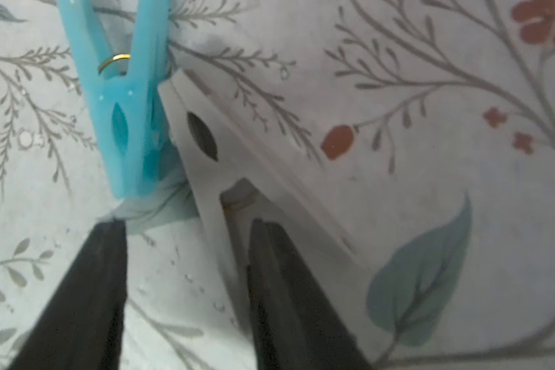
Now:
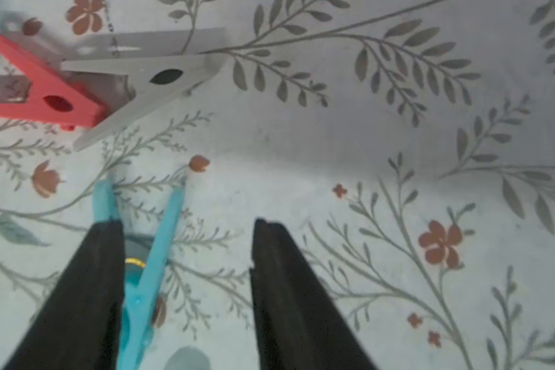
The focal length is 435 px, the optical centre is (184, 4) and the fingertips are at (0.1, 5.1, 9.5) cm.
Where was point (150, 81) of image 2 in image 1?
out of view
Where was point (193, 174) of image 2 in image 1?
out of view
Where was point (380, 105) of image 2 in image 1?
out of view
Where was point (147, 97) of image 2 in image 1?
out of view
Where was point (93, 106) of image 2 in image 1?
out of view
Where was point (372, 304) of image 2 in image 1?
[432, 95]
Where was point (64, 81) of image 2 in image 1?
out of view
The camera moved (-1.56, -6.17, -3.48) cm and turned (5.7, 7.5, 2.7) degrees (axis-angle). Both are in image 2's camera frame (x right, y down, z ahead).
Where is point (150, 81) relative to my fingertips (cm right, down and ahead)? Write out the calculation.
Match in image 1: out of view, so can't triangulate
Estimated depth ≈ 15.2 cm
Right of the camera ≈ -1.2 cm
Down from the camera ≈ 2.5 cm
From the fingertips = (right, down, depth) - fingertips = (-1.2, 2.5, 15.2) - (0.1, 5.1, 9.5) = (-1.3, -2.6, 5.7) cm
Between the fingers? no
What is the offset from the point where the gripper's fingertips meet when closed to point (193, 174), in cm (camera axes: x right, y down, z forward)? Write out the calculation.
Match in image 1: out of view, so can't triangulate
Estimated depth ≈ 15.5 cm
Right of the camera ≈ 0.3 cm
Down from the camera ≈ 5.6 cm
From the fingertips = (right, down, depth) - fingertips = (0.3, 5.6, 15.5) - (0.1, 5.1, 9.5) = (0.2, 0.5, 6.0) cm
Between the fingers? no
